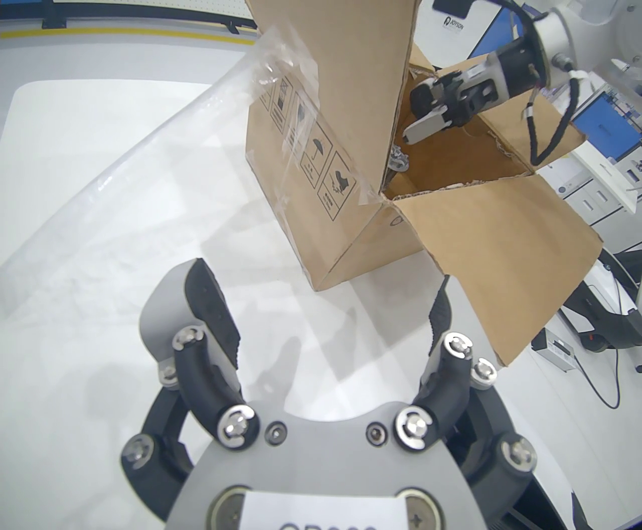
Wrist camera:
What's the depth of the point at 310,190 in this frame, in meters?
About 0.231 m
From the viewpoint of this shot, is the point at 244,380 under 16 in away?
Yep
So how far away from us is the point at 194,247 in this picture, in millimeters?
About 265 mm
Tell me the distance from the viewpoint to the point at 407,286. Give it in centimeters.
About 34.1 cm
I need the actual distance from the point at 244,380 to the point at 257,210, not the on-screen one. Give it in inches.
About 8.0 in
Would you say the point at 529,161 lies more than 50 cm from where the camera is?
Nope
